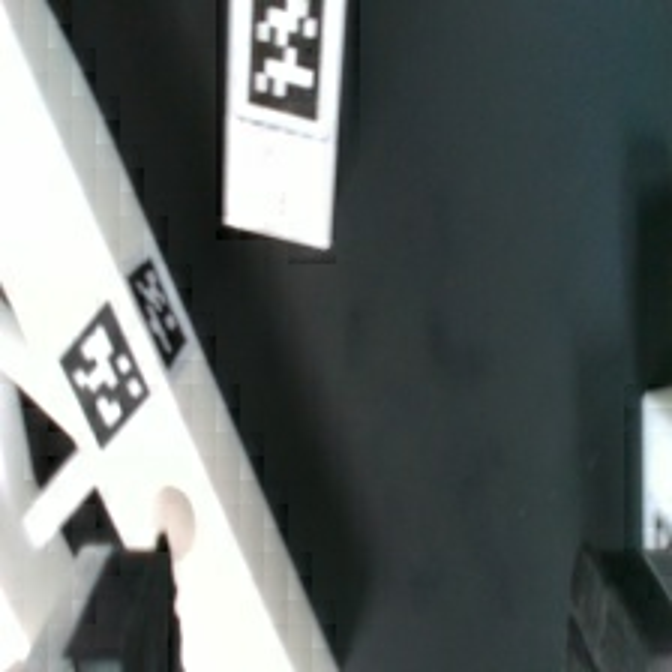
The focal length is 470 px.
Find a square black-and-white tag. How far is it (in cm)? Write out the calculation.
Location: (100, 370)
Edges: (73, 389), (133, 361)
Apparent span = sqrt((133 - 73)^2 + (389 - 361)^2) = 66 px
Real span ≈ 1.9 cm
Distance = focal length * real span / apparent span = 470 * 1.9 / 66 = 13.5 cm
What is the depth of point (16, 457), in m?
0.163
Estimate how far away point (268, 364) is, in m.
0.176
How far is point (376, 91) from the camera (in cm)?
16.2
